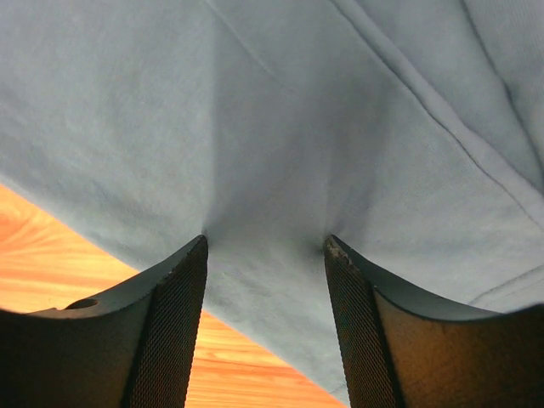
the surface at 178,52 observed depth - 11 centimetres.
farther-by the surface at 85,81 vs the surface at 107,377 - 6 centimetres.
farther from camera (the surface at 200,112 vs the surface at 424,269) - The surface at 424,269.
the surface at 269,12 depth estimate - 11 centimetres.
